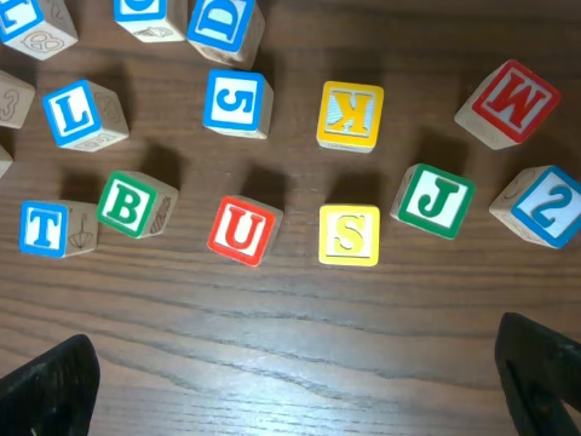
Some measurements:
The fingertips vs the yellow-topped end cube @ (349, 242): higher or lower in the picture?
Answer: Lower.
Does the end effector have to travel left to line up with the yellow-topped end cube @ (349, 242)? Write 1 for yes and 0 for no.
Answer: 0
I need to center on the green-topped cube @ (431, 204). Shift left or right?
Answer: Right.
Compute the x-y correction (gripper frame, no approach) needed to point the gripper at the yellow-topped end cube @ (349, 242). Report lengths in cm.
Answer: Right 3.2 centimeters; down 2.4 centimeters.
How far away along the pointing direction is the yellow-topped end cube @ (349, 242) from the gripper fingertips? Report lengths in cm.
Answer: 10.4 centimeters.
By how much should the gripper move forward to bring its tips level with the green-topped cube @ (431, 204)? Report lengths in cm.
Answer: 10.6 centimeters.
